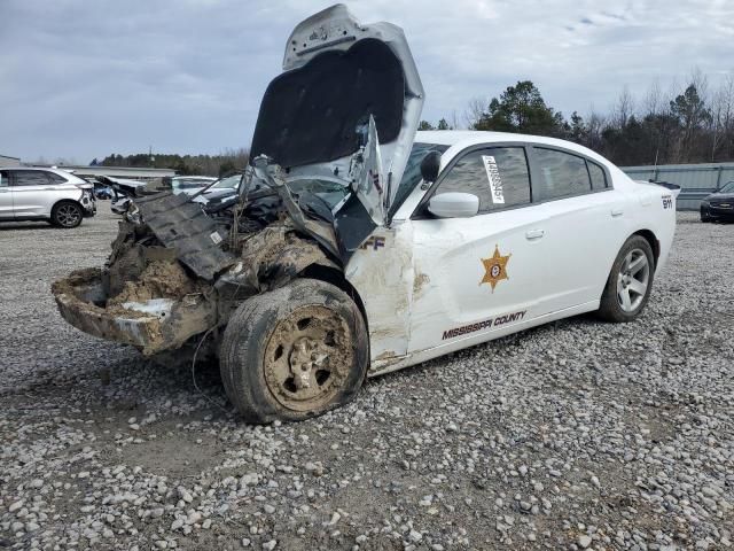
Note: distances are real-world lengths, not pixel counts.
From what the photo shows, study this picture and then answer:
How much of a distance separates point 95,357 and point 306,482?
247 centimetres

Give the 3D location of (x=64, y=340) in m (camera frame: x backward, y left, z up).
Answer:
(-4.87, 2.48, -0.53)

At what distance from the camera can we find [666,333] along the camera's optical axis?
16.2 ft

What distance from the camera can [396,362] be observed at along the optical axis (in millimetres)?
3600

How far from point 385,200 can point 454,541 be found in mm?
1843

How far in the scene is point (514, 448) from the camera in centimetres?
296

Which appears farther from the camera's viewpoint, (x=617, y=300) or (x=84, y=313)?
(x=617, y=300)

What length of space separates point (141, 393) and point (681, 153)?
5245 cm

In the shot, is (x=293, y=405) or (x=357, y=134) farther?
(x=357, y=134)

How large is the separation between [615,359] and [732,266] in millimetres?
5595

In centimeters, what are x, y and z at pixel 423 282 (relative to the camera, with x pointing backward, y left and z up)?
(-356, -34, -4)

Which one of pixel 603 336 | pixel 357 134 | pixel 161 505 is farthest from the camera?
pixel 603 336

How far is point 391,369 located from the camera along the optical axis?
142 inches

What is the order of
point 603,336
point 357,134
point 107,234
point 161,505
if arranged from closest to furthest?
point 161,505, point 357,134, point 603,336, point 107,234

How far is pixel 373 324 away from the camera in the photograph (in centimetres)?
347

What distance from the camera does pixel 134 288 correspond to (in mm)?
3287

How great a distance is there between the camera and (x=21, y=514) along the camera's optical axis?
7.82ft

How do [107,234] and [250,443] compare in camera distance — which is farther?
[107,234]

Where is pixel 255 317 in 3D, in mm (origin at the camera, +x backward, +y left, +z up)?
(-2994, 565, -211)

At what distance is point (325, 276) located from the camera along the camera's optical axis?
3.50 metres

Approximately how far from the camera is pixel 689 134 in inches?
1896

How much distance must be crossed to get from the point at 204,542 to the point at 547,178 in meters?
3.40

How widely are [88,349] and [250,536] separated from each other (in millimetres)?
2889
